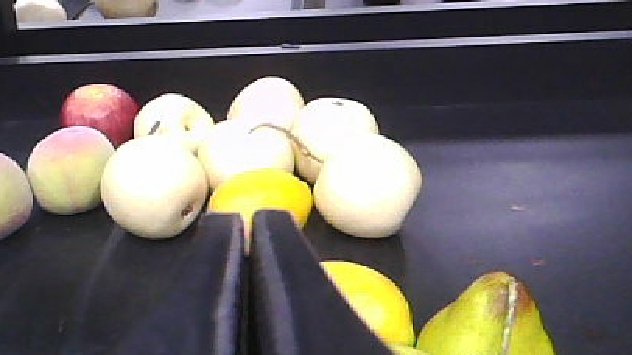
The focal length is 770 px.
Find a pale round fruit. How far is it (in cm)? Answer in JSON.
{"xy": [366, 186], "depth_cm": 57.9}
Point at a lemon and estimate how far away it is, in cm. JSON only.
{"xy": [377, 301], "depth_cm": 45.4}
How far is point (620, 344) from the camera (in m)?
0.485
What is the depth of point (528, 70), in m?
0.813
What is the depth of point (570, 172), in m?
0.686
